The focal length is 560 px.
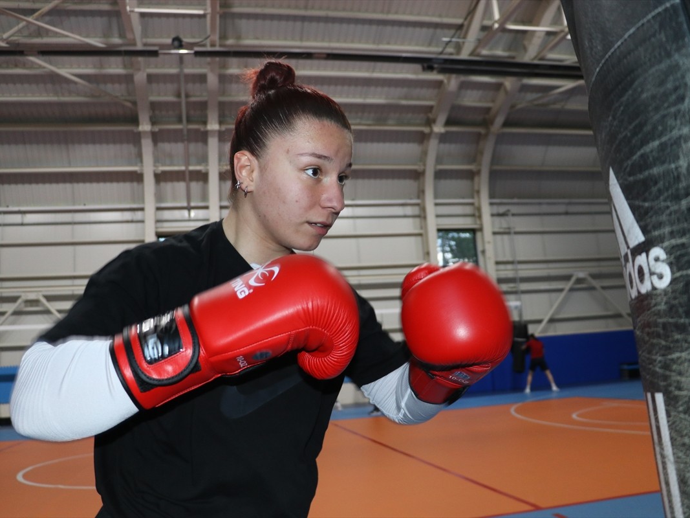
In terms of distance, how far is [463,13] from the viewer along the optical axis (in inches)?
364

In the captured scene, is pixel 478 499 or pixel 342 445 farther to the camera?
pixel 342 445

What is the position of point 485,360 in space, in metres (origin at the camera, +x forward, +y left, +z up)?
(1.28, -0.32, -0.23)

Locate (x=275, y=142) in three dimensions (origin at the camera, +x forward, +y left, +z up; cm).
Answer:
(127, 16, 26)

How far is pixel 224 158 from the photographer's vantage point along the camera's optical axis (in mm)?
10074

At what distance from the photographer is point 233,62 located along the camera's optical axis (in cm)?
908

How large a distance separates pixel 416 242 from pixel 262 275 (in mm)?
10356

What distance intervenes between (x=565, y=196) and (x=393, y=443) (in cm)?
884

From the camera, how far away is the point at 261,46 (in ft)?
28.8

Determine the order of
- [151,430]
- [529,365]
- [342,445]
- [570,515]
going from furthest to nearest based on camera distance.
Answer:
1. [529,365]
2. [342,445]
3. [570,515]
4. [151,430]

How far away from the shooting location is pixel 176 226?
1032cm

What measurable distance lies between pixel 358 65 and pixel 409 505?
792 centimetres

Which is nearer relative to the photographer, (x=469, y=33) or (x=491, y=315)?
(x=491, y=315)

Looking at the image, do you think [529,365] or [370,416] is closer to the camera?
[370,416]

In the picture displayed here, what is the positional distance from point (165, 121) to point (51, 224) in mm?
2792

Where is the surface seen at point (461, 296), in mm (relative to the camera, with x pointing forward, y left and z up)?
(1253, -258, -83)

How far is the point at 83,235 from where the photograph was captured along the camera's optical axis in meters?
10.1

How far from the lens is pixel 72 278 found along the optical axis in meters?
9.87

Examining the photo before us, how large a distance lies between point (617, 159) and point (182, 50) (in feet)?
24.3

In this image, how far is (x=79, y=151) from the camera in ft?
32.8

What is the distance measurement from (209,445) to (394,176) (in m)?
10.3

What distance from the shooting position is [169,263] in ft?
3.94

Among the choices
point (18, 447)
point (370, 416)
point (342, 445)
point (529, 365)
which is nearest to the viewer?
point (342, 445)
